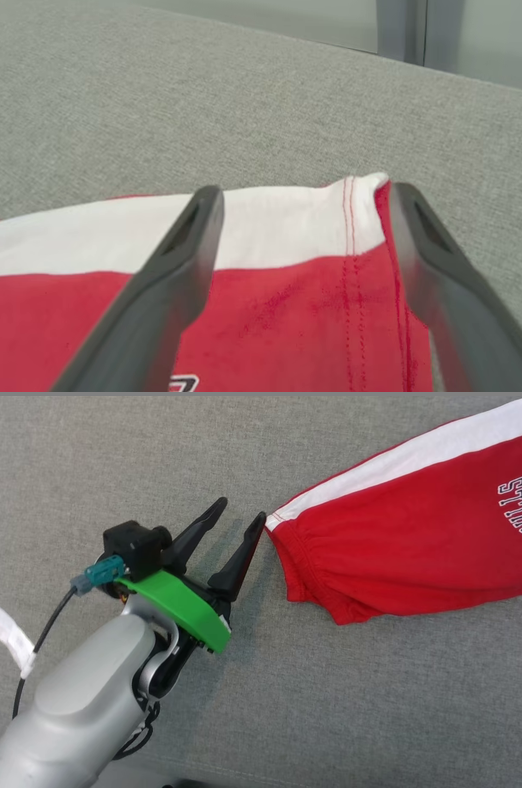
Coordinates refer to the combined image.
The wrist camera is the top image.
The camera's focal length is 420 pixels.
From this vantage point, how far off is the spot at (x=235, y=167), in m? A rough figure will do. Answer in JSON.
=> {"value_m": 0.22}
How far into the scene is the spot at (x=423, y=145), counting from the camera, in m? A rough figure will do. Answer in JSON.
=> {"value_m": 0.20}
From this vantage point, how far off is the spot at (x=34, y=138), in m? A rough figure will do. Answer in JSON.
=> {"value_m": 0.27}
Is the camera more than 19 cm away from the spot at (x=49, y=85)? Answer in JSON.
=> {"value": true}
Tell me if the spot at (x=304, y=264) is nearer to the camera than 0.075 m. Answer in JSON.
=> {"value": false}
